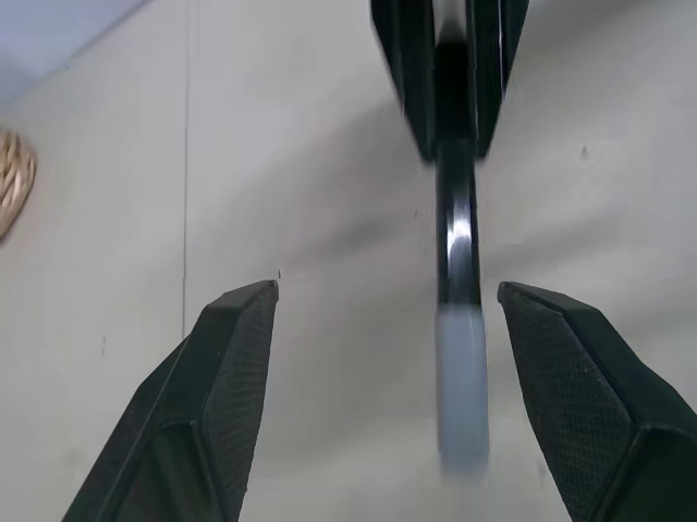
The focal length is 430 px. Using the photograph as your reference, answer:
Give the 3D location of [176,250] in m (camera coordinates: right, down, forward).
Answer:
(-0.116, -0.008, 0.290)

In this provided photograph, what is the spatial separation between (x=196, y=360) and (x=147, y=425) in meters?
0.012

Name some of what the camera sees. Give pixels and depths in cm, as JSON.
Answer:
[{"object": "pale grey-white cap", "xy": [460, 381], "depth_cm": 9.1}]

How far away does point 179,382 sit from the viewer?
0.063 m

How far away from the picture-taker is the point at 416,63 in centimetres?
10.3

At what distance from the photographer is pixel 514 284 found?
0.097 meters

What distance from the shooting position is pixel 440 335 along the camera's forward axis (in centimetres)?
9.5

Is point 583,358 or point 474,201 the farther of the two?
point 474,201

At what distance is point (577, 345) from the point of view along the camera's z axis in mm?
70

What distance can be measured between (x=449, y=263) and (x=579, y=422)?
42 mm

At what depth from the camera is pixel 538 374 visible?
3.27 inches

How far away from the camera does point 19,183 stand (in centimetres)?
41.8

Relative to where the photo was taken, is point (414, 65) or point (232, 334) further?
point (414, 65)

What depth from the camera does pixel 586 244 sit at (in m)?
0.166

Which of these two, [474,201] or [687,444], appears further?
[474,201]

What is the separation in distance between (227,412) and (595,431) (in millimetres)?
57

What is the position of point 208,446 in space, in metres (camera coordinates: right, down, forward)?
(-0.020, 0.026, 0.061)
